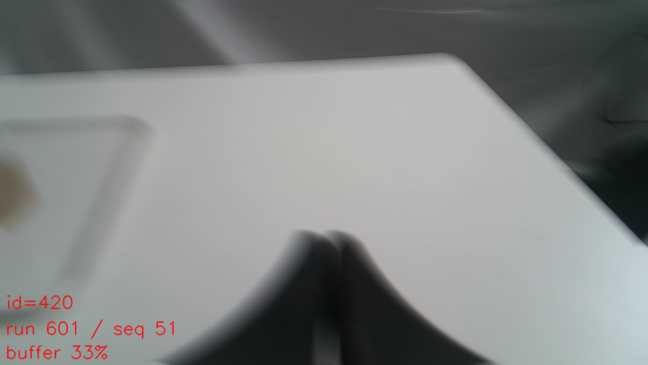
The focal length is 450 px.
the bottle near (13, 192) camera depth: 15 in
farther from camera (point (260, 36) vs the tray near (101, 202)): point (260, 36)
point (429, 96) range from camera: 24 in
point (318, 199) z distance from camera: 16 in
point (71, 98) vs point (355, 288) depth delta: 19 in
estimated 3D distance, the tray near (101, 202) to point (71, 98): 9 in
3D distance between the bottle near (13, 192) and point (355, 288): 15 in
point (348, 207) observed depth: 16 in
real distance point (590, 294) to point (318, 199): 9 in
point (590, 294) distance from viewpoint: 13 in
